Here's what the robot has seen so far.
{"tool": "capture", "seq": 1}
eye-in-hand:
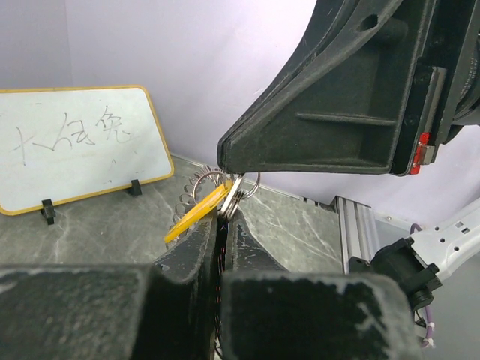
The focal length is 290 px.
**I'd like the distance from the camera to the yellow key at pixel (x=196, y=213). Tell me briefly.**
Close to 0.131 m.

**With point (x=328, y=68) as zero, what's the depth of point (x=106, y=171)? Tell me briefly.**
0.423 m behind.

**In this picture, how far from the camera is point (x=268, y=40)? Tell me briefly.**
Around 0.571 m.

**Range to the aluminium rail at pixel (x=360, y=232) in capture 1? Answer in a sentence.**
It's about 0.663 m away.

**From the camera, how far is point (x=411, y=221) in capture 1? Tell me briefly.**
Looks like 0.739 m.

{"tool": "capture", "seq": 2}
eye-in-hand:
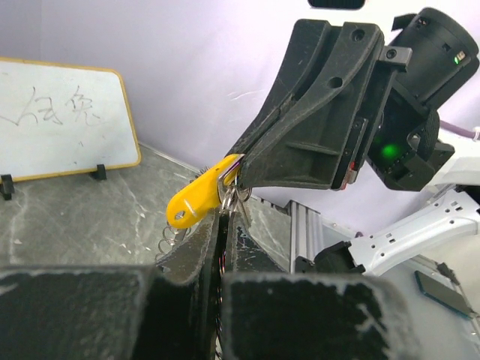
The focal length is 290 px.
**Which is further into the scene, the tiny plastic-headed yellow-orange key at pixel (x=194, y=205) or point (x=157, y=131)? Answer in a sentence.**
It would be point (x=157, y=131).

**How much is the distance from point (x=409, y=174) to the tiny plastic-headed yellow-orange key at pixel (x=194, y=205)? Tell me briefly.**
Somewhere around 0.247 m.

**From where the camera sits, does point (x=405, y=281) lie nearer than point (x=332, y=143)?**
No

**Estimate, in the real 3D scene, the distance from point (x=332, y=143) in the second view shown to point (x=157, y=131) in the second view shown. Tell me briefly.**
Around 0.632 m.

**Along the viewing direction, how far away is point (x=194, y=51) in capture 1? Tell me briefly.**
0.612 m from the camera.

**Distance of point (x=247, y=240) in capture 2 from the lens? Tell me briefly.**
Approximately 0.101 m.

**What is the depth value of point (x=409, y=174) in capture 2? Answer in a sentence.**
That's 0.289 m.

